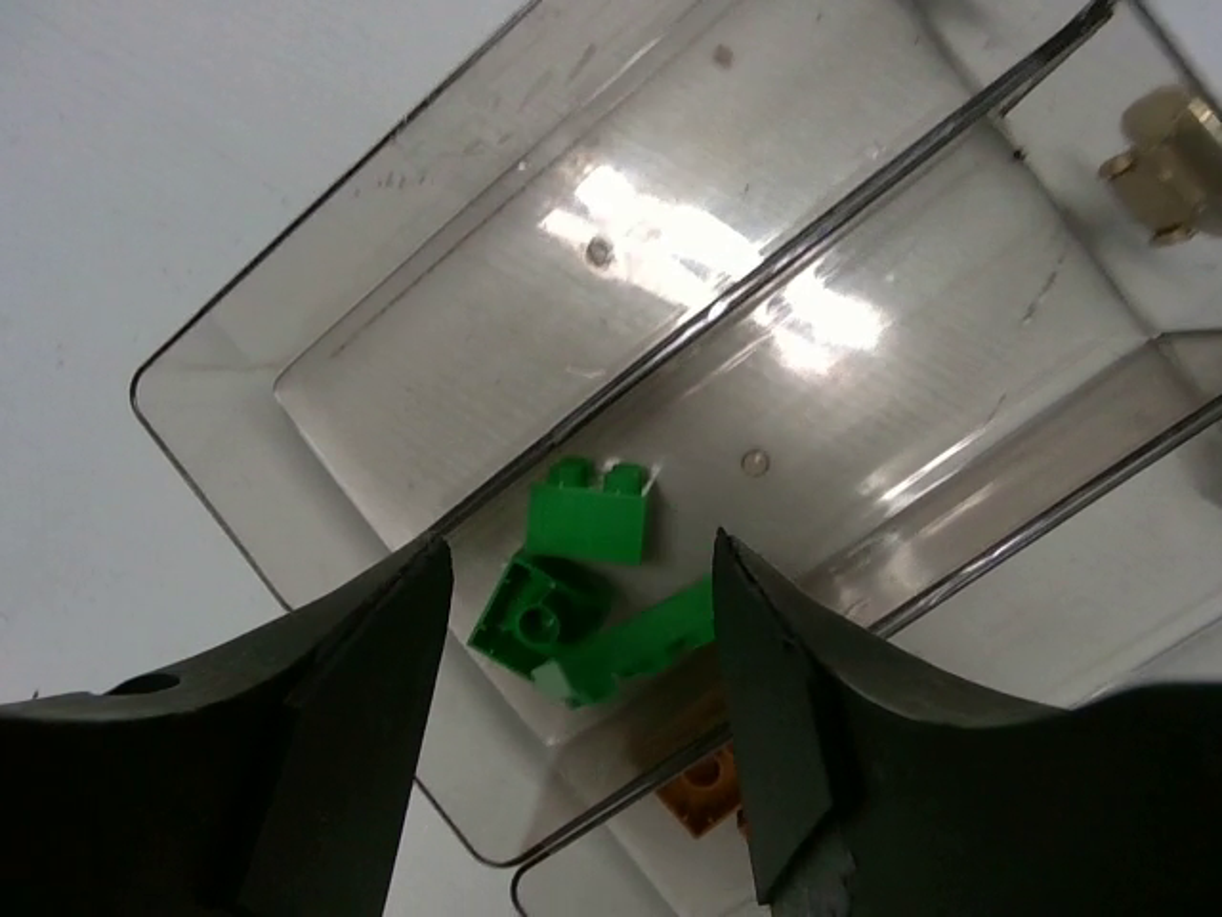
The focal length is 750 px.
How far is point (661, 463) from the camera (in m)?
0.229
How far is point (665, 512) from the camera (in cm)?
23.1
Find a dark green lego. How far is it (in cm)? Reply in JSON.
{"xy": [646, 644], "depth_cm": 21.0}
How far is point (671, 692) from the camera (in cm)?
23.5
